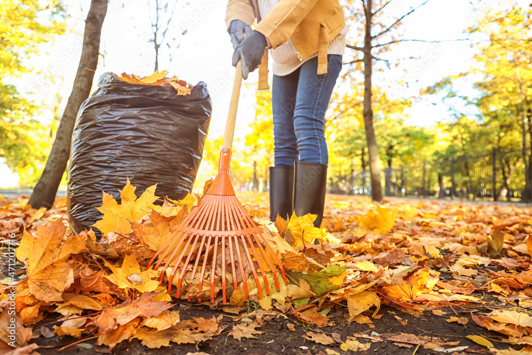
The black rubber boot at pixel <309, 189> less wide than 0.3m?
Yes.
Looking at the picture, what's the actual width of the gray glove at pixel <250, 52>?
I'd say 0.11m.
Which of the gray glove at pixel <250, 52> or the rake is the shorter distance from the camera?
Should be the rake.
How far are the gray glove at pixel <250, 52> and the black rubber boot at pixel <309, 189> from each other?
Roughly 0.69m.
